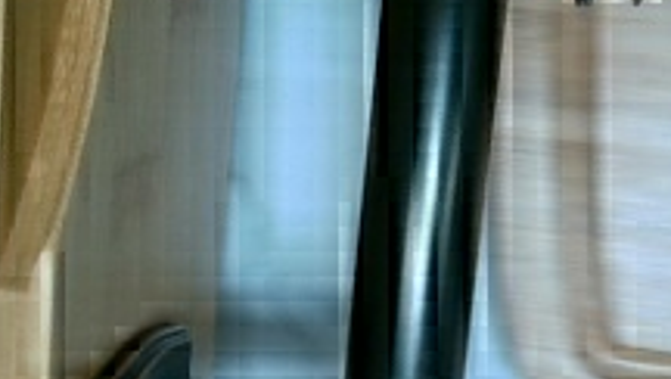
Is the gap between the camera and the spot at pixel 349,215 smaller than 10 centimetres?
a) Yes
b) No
b
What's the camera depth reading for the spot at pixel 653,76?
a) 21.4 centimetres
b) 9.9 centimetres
a
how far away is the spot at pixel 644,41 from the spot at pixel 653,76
0.8 centimetres.
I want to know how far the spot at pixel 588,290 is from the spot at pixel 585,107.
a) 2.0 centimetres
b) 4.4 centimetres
b
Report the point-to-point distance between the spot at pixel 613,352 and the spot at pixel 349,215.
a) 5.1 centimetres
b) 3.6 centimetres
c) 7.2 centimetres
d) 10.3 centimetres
c
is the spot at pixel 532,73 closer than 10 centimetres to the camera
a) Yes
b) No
b
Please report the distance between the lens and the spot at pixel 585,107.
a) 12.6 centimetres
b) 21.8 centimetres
b
